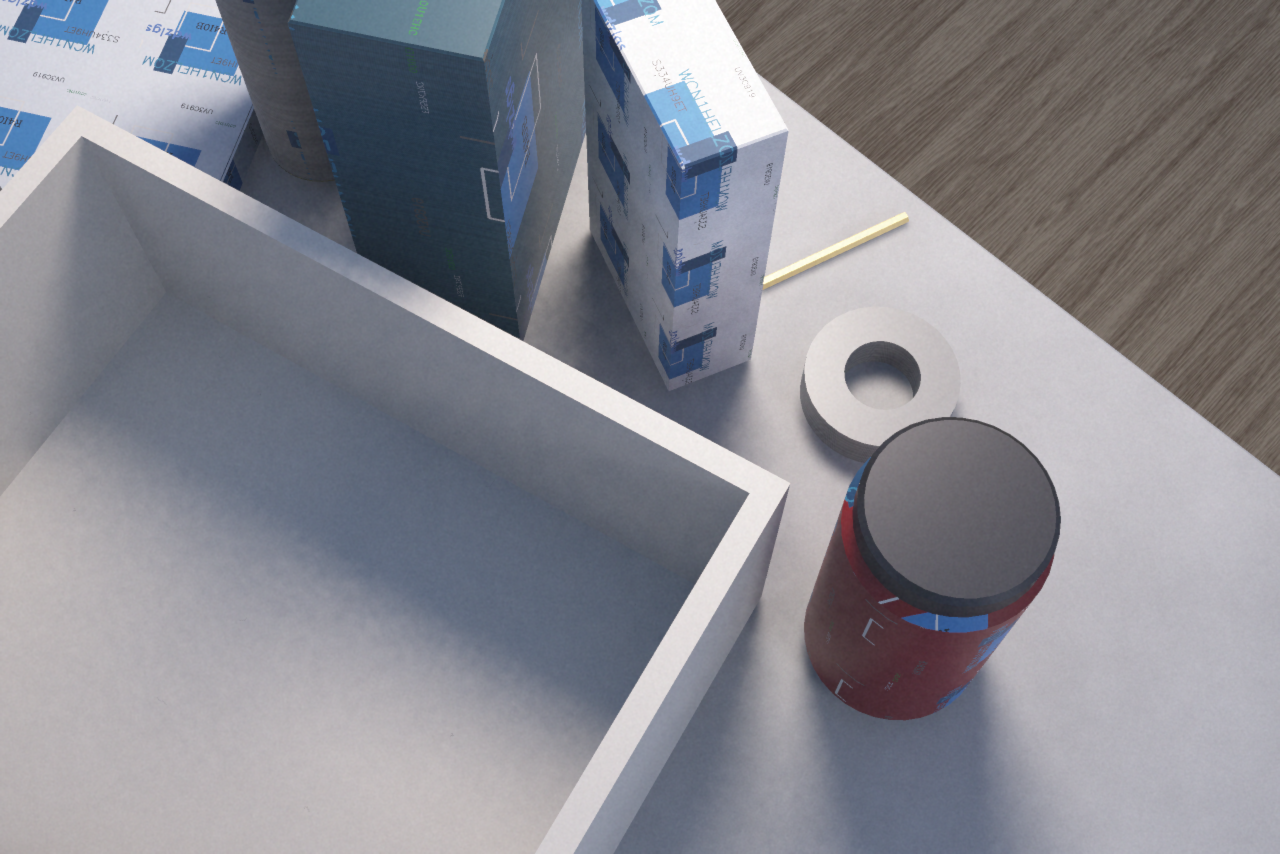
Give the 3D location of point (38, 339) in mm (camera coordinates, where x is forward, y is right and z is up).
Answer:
(612, -236, 34)

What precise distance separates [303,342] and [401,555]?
96mm

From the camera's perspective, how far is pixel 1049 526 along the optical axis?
49.2 centimetres

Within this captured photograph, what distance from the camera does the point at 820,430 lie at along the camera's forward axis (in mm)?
652

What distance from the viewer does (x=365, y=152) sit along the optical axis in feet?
1.84

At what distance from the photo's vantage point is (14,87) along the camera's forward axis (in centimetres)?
70.3

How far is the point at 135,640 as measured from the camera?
616mm

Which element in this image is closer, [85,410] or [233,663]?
[233,663]

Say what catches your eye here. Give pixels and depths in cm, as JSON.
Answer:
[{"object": "jar", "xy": [930, 566], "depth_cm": 48.6}]

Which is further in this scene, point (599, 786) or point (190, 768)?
point (190, 768)

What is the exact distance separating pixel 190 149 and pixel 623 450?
0.898ft

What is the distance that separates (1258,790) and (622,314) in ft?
1.05

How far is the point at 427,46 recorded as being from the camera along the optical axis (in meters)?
0.49

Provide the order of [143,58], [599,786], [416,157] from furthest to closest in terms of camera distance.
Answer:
[143,58], [416,157], [599,786]

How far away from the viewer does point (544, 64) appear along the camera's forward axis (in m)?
0.59

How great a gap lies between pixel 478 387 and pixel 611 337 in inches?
4.63

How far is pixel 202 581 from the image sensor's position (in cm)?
62.7

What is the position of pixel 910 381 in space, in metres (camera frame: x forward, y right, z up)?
(0.668, 0.116, 0.019)
